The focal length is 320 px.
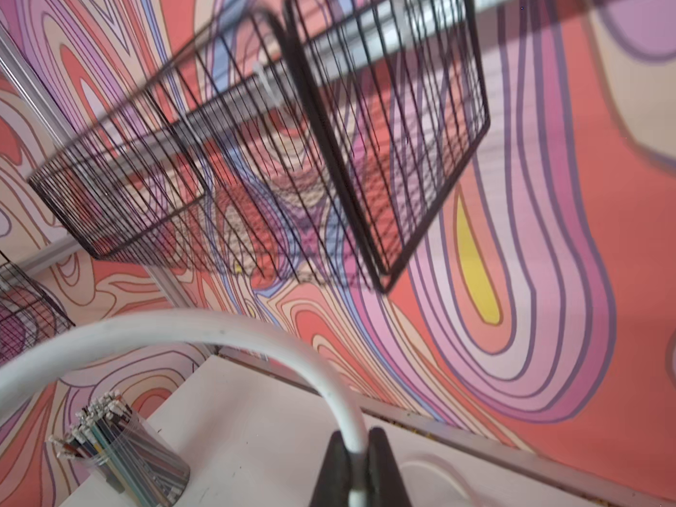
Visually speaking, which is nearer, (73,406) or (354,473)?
(354,473)

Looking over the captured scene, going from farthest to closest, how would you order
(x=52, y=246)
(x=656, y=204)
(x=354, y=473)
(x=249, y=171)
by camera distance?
1. (x=52, y=246)
2. (x=249, y=171)
3. (x=656, y=204)
4. (x=354, y=473)

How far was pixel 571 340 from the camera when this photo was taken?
0.953ft

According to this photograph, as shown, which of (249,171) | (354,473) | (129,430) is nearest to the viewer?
(354,473)

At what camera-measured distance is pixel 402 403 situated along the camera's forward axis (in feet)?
1.71

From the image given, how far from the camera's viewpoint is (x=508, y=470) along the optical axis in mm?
373

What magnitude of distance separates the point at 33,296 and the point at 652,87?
903 mm

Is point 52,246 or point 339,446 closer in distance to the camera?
point 339,446

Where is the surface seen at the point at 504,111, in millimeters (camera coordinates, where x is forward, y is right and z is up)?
(235, 123, 98)

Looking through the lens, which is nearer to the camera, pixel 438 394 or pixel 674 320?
pixel 674 320

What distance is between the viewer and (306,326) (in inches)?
23.03

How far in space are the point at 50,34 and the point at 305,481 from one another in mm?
761

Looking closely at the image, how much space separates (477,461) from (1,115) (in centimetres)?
95.2

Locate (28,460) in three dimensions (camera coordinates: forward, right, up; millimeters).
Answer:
(641, -589, -370)

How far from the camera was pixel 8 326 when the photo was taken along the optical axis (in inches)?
24.42

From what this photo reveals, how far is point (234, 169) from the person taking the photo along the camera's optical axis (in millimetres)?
447

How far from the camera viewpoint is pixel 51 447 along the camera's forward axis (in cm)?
66.6

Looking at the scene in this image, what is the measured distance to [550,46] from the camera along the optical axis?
0.20 meters

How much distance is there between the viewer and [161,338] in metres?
0.07

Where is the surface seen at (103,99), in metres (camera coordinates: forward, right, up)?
(0.569, -0.387, 0.238)

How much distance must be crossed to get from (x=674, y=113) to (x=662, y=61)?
0.095ft

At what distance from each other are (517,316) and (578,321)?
0.168ft
